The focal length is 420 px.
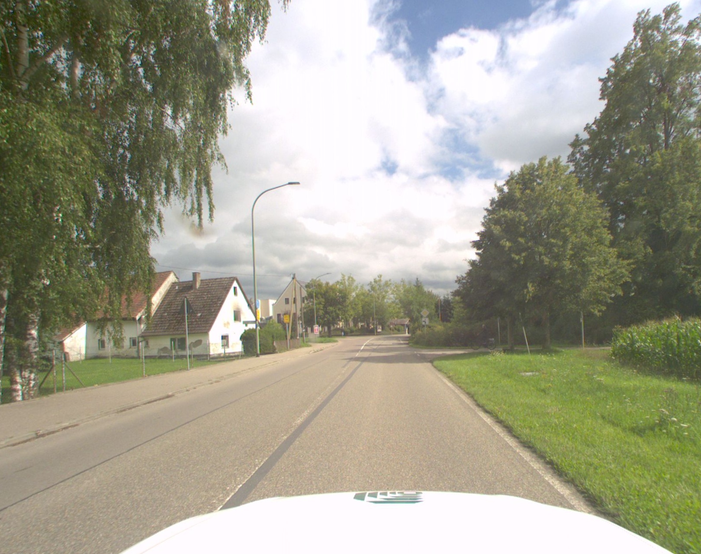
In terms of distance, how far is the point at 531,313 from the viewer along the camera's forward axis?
19336 millimetres

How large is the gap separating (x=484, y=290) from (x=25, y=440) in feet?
66.5

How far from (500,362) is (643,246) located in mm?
22873

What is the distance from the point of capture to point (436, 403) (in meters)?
8.48

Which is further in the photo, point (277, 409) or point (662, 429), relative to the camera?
point (277, 409)

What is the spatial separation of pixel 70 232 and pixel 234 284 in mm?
32455

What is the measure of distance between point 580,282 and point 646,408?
14816 mm

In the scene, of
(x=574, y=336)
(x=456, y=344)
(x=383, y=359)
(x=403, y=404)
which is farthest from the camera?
(x=456, y=344)

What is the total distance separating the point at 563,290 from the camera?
67.5 ft

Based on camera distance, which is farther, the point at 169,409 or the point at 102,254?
the point at 102,254

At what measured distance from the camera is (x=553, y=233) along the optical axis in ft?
66.5

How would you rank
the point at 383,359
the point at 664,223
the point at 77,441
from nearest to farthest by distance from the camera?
the point at 77,441, the point at 383,359, the point at 664,223

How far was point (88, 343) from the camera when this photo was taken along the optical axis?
4080 centimetres

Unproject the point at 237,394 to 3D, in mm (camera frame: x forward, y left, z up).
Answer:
(10885, 2893, -3033)

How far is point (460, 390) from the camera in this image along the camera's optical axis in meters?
10.0

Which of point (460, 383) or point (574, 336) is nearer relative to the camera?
point (460, 383)

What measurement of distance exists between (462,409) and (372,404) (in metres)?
1.92

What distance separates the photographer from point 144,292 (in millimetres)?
15309

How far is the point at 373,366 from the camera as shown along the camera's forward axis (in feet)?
59.0

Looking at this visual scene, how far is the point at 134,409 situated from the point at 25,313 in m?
3.86

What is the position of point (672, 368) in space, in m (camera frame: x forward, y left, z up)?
(12.44, -10.31, -2.86)

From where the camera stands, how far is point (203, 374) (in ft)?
50.8

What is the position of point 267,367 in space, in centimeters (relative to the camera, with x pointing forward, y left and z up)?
(1916, 369, -411)
